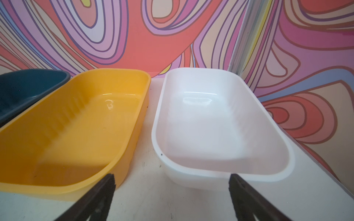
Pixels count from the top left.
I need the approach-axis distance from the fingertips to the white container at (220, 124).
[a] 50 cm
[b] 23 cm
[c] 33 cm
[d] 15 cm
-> [d] 15 cm
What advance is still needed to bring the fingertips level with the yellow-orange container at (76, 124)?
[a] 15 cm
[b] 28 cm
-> [a] 15 cm
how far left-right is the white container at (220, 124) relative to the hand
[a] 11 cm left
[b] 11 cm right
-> [b] 11 cm right
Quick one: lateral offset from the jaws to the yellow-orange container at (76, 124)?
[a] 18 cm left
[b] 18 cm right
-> [a] 18 cm left
